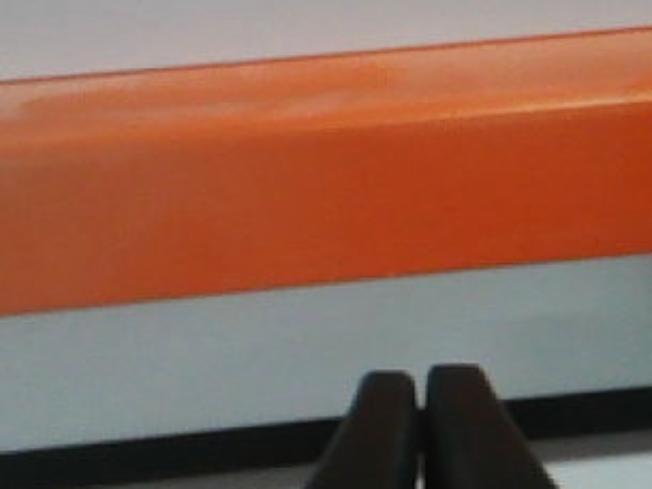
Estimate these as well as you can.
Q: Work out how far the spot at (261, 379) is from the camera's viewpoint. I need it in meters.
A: 0.174
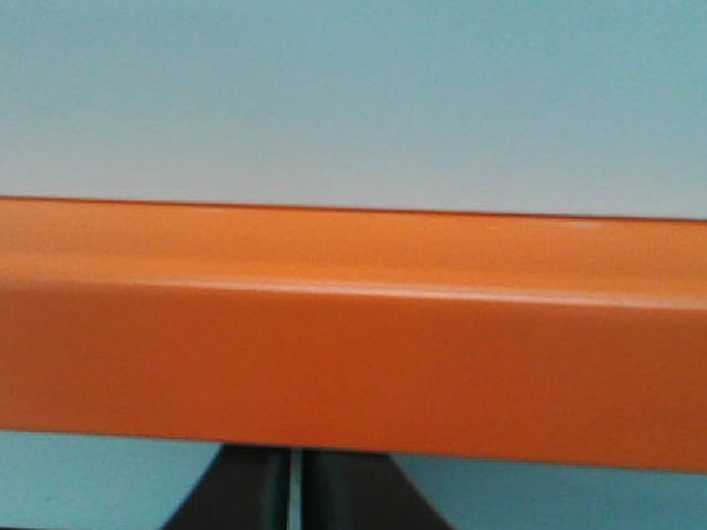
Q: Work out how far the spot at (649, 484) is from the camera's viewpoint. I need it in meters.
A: 0.145
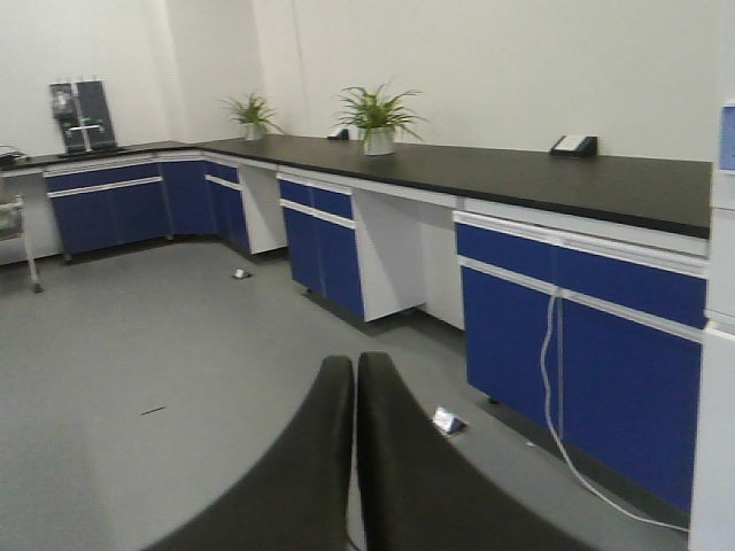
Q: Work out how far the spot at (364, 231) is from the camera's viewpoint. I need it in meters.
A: 2.384
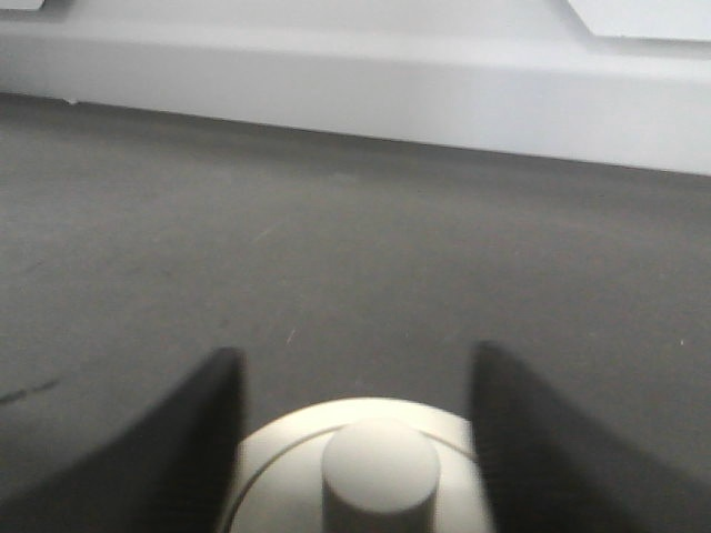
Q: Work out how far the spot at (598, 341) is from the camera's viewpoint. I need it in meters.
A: 0.320
